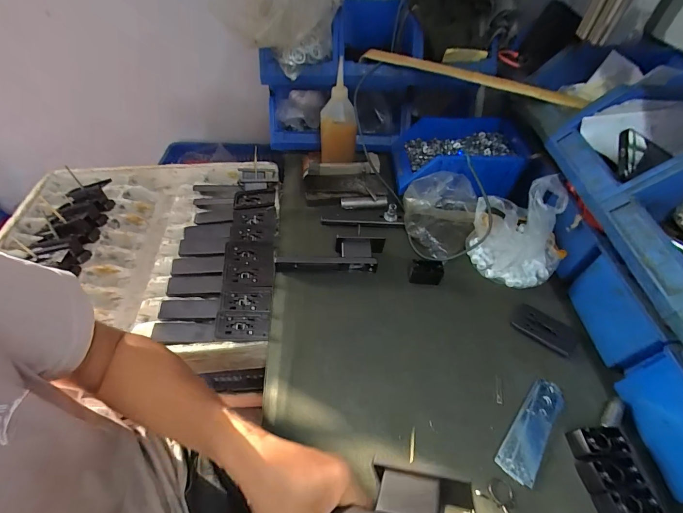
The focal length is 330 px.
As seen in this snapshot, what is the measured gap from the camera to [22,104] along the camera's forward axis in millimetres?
1244

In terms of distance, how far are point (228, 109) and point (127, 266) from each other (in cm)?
48.1

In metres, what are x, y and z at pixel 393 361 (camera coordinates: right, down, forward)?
(0.073, 0.149, 0.463)

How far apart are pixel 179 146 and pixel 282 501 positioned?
1.268 meters

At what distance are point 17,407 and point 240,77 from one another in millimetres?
651

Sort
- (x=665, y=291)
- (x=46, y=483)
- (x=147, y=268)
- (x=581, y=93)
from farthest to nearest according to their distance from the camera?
1. (x=147, y=268)
2. (x=581, y=93)
3. (x=665, y=291)
4. (x=46, y=483)

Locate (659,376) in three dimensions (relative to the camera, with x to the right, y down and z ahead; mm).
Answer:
(391, 147, 403)

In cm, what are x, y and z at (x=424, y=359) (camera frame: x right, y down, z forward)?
(11.8, 14.6, 46.6)

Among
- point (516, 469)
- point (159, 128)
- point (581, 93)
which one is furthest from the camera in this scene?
point (159, 128)

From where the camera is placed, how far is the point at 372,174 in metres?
0.689

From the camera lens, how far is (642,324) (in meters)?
0.426

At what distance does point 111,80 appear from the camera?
3.533 ft

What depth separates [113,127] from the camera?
4.112 feet

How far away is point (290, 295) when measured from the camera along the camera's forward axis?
53.0 cm

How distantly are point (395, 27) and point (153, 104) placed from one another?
31.78 inches

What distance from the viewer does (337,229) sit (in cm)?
62.7

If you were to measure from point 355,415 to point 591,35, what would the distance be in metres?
0.669

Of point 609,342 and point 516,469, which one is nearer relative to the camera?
point 516,469

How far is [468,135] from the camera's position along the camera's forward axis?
0.728 meters

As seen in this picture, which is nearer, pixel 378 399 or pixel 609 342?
pixel 378 399

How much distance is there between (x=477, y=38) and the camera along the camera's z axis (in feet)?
2.193

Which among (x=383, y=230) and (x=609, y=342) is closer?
(x=609, y=342)

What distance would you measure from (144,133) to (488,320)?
133.8 cm
